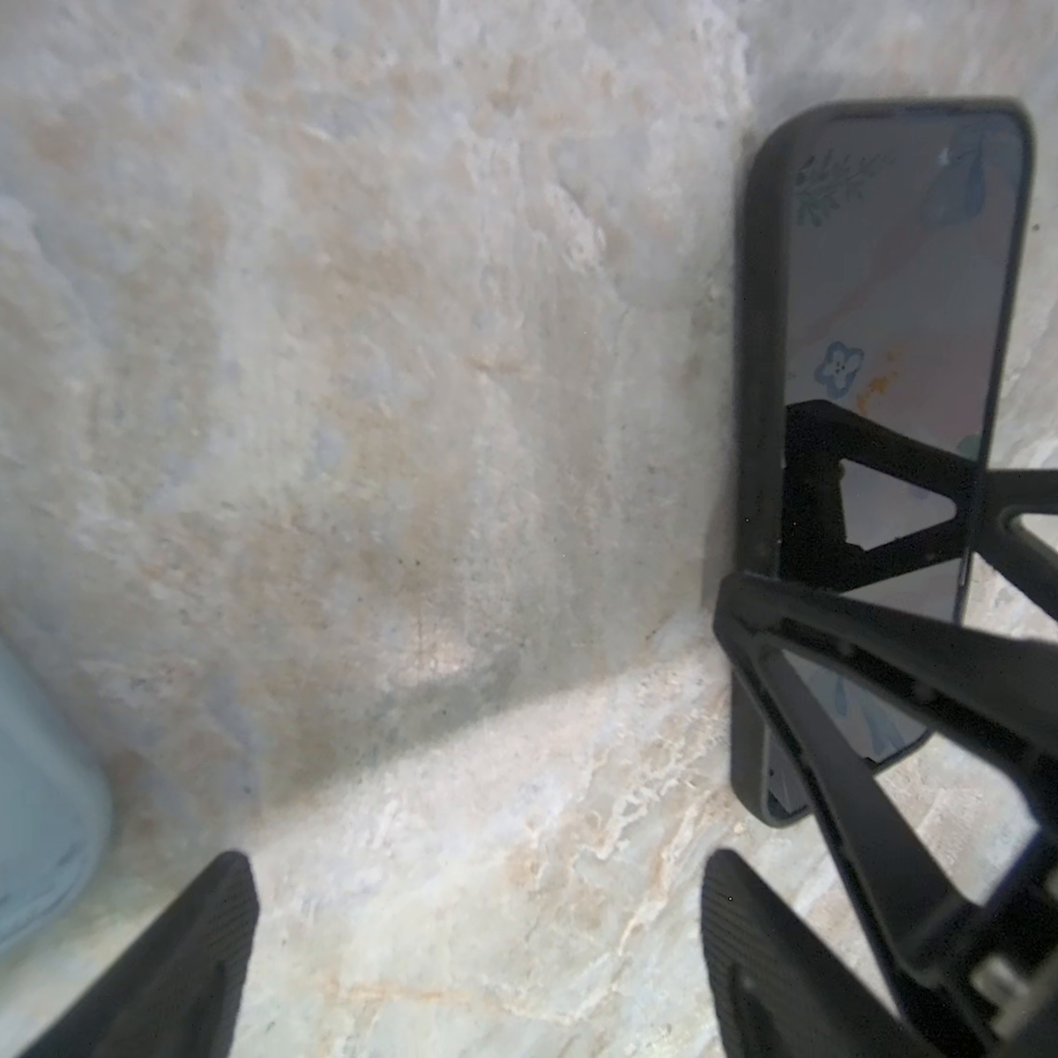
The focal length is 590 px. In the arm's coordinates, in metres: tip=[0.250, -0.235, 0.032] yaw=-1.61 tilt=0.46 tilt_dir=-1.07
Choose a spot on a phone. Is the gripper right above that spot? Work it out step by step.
Phone: at (882, 218)
Going straight down, the gripper lands at: (424, 796)
Error right in the picture: about 0.092 m
Error up in the picture: about 0.103 m
Picture right, in the arm's axes = (cos(yaw), sin(yaw)) = (cos(-1.61), sin(-1.61)) = (-0.039, -0.999)
Picture up, in the arm's axes = (-sin(yaw), cos(yaw)) = (0.999, -0.039)
Move = error right * picture right + error up * picture up = 0.092 * (-0.039, -0.999) + 0.103 * (0.999, -0.039) = (0.099, -0.096) m
Goal = tip + move = (0.250, -0.235) + (0.099, -0.096) = (0.349, -0.331) m
Distance to move = sqrt(0.099^2 + (-0.096)^2) = 0.138 m
Lined up (within 0.02 m)? 0.138 >= 0.02, so no
